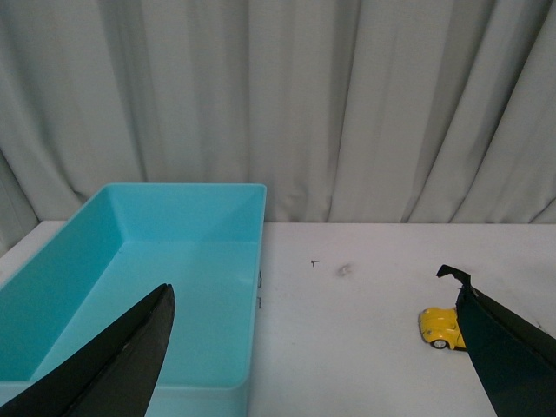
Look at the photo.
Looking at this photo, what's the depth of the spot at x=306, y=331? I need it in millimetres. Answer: About 413 millimetres from the camera.
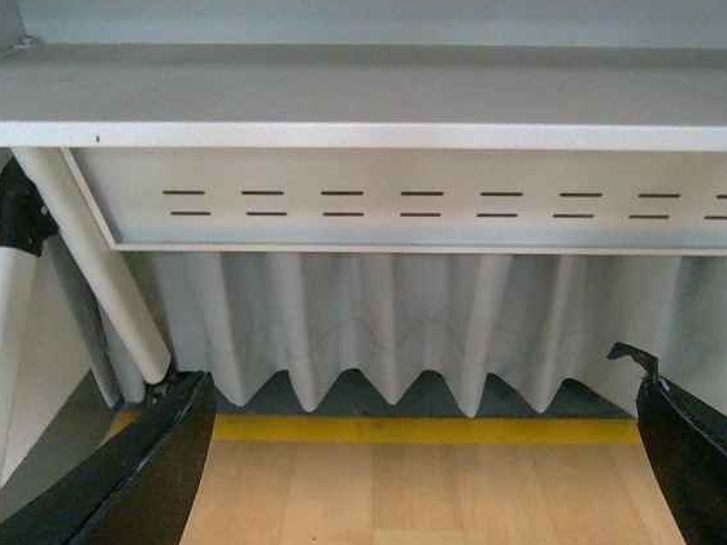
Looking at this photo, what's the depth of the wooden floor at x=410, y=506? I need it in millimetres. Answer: About 702 millimetres from the camera.
